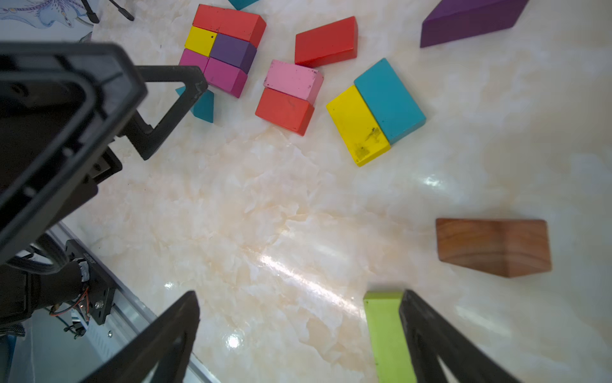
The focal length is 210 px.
### distance left right from fingers to the green block seen at (386,335)? Tell me briefly.
Around 6.5 cm to the right.

### Determine the axial distance between the fingertips and the green block seen at (386,335). Answer in a sentence.
That'd be 3.4 cm.

### Should you shift left or right to be lined up with the purple wedge seen at (470,19)? Tell me briefly.
Right, I think.

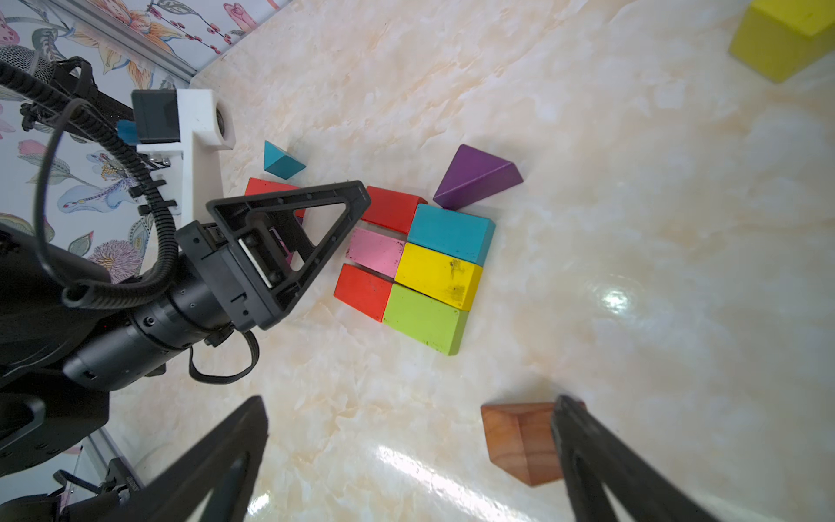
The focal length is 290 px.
### distance left right from fingers to the green brick seen at (424,319)? Tell me briefly.
Around 1.0 cm to the right.

### Determine the axial distance between the fingertips and the brown wedge seen at (520,443). Answer in a sentence.
That'd be 3.1 cm.

### Should you shift left or right to be lined up with the brown wedge seen at (520,443)? Tell me briefly.
Right, I think.

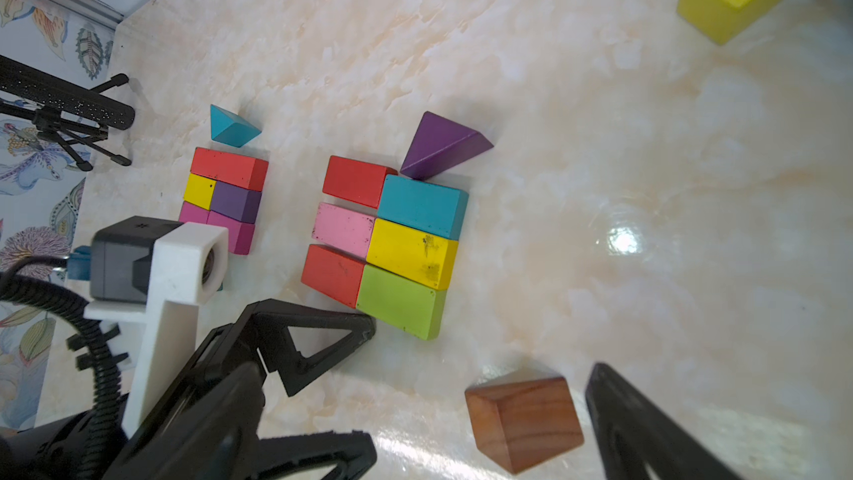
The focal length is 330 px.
### distance left right from fingers to the purple wedge seen at (443,145)? Tell me briefly.
Around 1.1 cm to the right.

### Determine the axial distance between the fingertips and the brown wedge seen at (524,417). Answer in a sentence.
That'd be 4.0 cm.

### Should you shift left or right to be lined up with the brown wedge seen at (524,417)? Tell me briefly.
Right, I think.

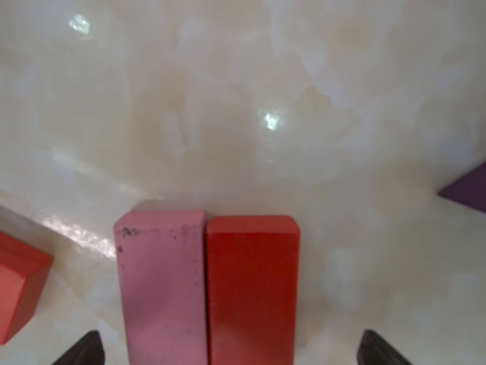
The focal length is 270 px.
### distance left right from fingers to the pink brick seen at (161,298)? Tell me briefly.
Around 2.4 cm to the left.

